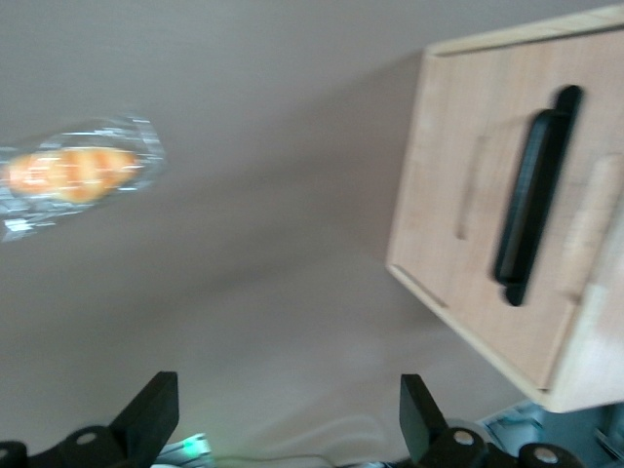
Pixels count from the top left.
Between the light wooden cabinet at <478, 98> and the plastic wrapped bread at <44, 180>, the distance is 19.1 inches.
